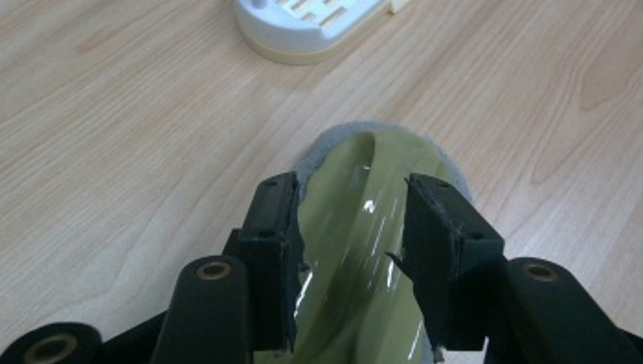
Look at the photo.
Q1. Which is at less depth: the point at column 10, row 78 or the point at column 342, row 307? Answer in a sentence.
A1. That would be the point at column 342, row 307.

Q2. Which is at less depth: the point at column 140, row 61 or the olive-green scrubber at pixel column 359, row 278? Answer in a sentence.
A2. That would be the olive-green scrubber at pixel column 359, row 278.

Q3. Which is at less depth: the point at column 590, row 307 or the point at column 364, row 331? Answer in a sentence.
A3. That would be the point at column 590, row 307.

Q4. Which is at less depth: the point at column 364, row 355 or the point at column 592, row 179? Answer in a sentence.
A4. That would be the point at column 364, row 355.

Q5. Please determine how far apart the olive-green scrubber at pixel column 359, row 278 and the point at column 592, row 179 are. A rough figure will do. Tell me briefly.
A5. approx 0.15 meters

